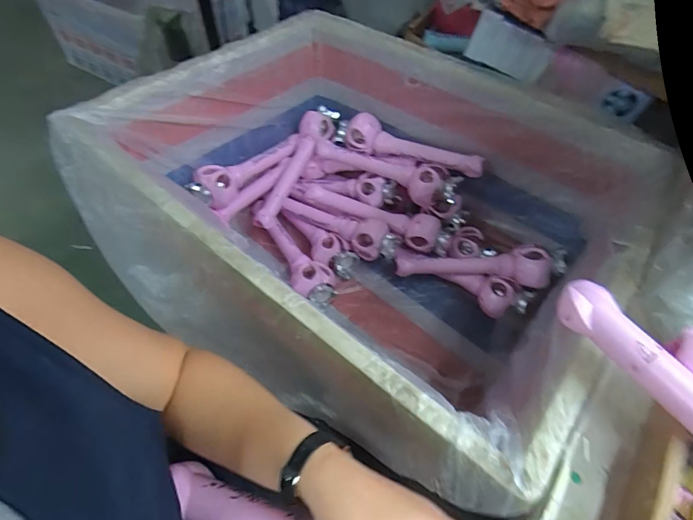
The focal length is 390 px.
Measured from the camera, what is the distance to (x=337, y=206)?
947 millimetres

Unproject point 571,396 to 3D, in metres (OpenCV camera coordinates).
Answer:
(0.220, 0.132, 0.377)

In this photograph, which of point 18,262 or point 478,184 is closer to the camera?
point 18,262

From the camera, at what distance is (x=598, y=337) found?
1.169 ft

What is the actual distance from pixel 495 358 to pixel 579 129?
0.47 m

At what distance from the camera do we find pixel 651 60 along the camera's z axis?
1.900 ft

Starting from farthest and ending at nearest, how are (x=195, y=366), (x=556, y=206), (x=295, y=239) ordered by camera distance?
(x=295, y=239)
(x=556, y=206)
(x=195, y=366)

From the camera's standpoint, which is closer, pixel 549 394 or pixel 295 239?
pixel 549 394

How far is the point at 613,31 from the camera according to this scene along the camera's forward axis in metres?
0.57

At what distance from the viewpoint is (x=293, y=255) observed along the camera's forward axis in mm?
886

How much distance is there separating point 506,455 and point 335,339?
18.7 cm

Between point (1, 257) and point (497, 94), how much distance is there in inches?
29.68

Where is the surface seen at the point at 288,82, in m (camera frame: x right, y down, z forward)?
(-0.136, -0.419, 0.908)

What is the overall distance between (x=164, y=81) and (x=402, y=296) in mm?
646

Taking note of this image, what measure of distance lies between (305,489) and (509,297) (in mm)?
704

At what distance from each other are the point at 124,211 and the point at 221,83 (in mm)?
365

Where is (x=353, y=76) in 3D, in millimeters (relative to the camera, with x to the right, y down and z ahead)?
(16, -431, 897)

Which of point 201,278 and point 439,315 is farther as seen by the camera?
point 439,315

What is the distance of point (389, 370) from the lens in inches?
15.14

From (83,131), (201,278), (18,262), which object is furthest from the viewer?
(83,131)

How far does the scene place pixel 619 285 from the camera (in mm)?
452

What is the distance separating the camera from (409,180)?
888mm

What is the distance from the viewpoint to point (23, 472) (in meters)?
0.17
